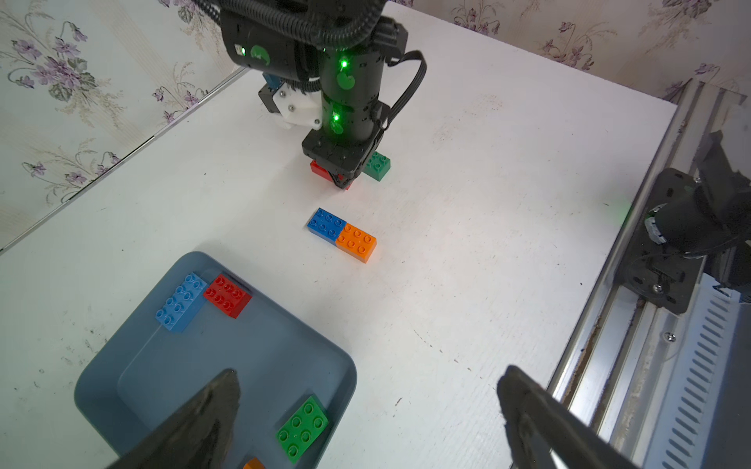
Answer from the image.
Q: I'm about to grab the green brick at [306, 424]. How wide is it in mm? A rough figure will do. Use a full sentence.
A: A grasp on the green brick at [306, 424] requires a jaw opening of about 32 mm.
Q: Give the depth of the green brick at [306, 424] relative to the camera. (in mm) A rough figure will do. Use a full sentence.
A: The green brick at [306, 424] appears at a camera distance of 271 mm.
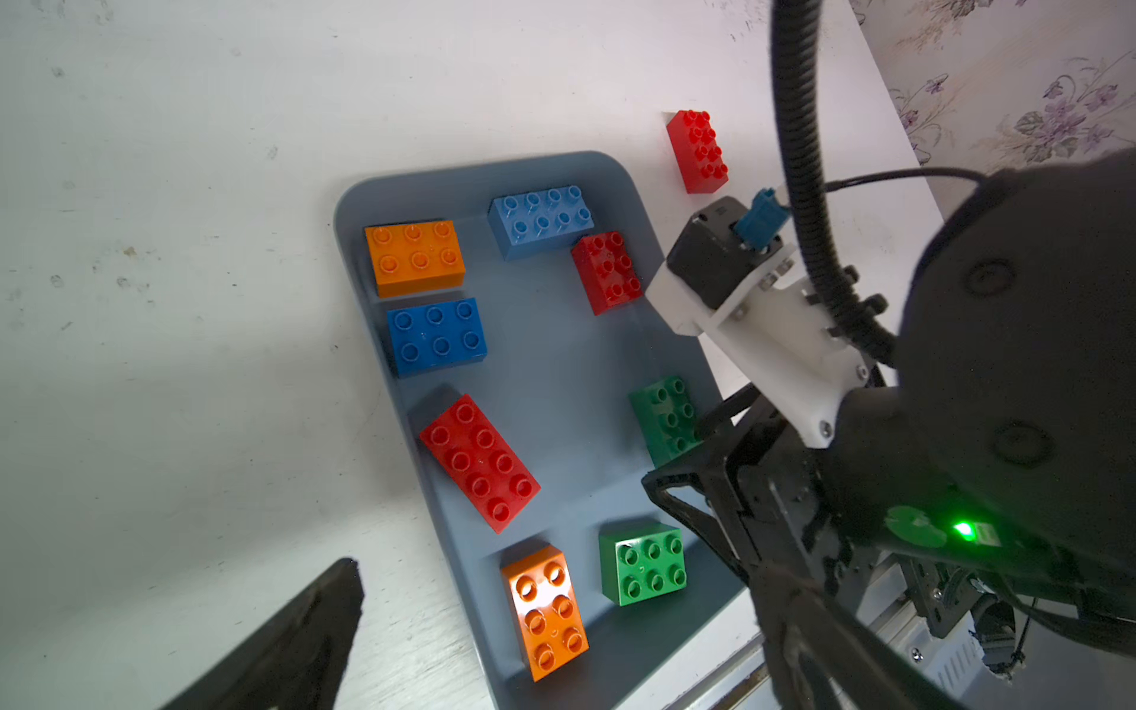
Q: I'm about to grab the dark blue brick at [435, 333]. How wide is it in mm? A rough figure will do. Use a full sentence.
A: A grasp on the dark blue brick at [435, 333] requires a jaw opening of about 32 mm.
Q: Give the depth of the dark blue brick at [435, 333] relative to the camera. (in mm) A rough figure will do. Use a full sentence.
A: The dark blue brick at [435, 333] appears at a camera distance of 216 mm.
